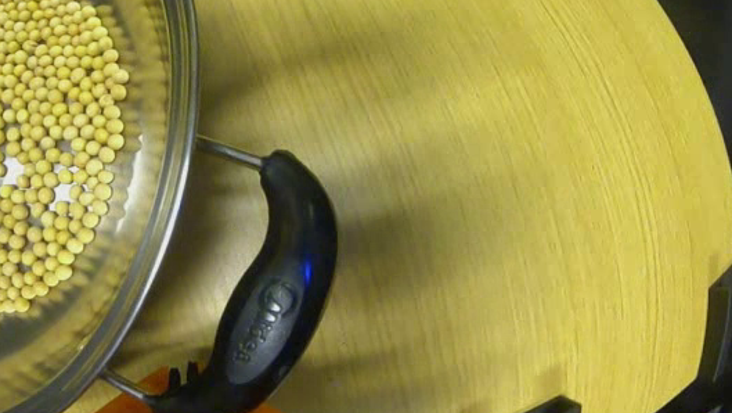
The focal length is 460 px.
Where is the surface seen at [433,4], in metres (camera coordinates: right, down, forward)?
(0.042, -0.106, 0.196)

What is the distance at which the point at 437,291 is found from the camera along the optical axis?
0.17 metres

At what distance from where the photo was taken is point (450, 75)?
19.0cm

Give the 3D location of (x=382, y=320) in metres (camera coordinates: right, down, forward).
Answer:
(0.009, 0.049, 0.170)

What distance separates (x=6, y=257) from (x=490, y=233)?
0.20 metres

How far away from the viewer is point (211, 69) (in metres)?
0.17

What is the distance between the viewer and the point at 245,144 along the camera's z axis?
164mm

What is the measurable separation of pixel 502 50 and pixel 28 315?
248mm

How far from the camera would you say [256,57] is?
6.75 inches

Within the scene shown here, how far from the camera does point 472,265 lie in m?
0.18

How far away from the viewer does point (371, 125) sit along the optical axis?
177 millimetres

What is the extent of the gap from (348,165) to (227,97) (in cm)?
5.7

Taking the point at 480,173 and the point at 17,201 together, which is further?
the point at 480,173

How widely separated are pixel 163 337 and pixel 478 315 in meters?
0.13

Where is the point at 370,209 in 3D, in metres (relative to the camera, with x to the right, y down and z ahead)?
(0.002, 0.002, 0.173)

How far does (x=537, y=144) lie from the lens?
193 millimetres

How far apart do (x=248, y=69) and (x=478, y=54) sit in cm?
10.8

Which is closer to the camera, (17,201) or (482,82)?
(17,201)

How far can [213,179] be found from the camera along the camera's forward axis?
16.0 centimetres

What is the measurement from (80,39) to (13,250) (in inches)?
4.21
